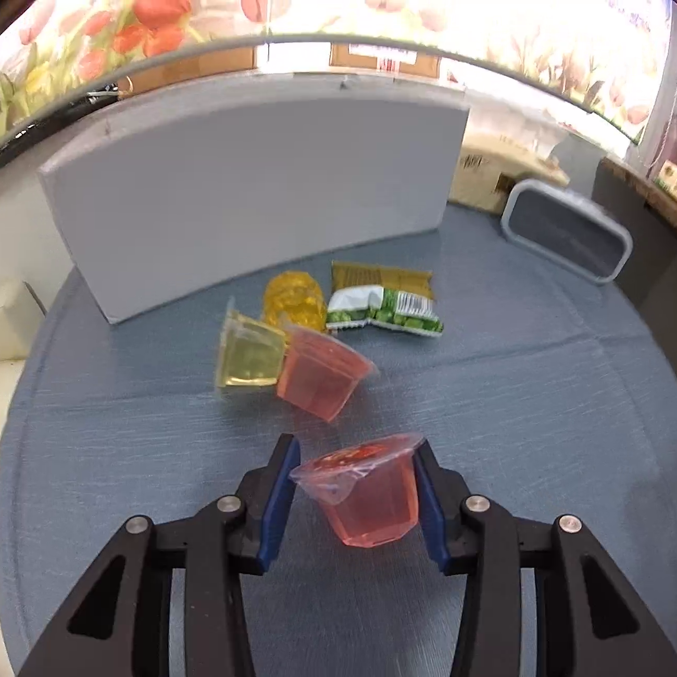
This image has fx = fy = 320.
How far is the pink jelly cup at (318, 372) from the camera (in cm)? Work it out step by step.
Real size ≈ 3.5 cm
Edges: (300, 408), (336, 339)
Size in pixels = sqrt((336 - 300)^2 + (408 - 339)^2) = 78 px
Depth = focal length * real size / size in pixels = 320 * 3.5 / 78 = 14.4 cm
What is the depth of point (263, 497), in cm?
8.1
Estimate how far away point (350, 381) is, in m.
0.141
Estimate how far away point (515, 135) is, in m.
0.252
